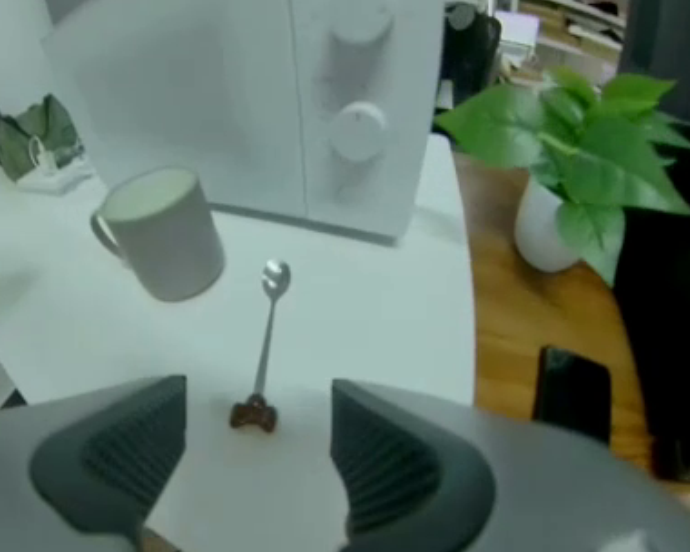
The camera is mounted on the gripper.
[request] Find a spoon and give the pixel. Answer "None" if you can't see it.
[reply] (266, 340)
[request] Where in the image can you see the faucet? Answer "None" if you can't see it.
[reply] None
